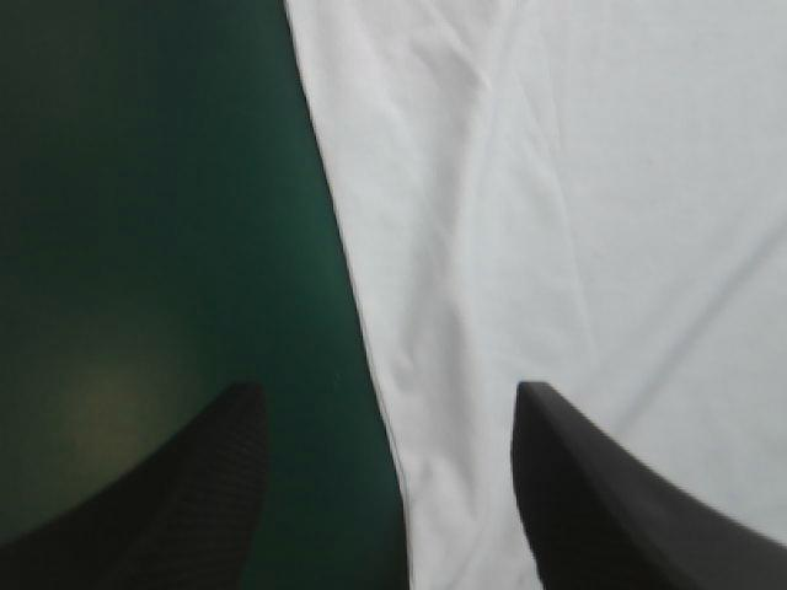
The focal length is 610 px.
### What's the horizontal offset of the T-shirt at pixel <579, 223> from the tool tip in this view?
right by 9.7 centimetres

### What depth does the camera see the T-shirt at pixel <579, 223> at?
30.7 centimetres

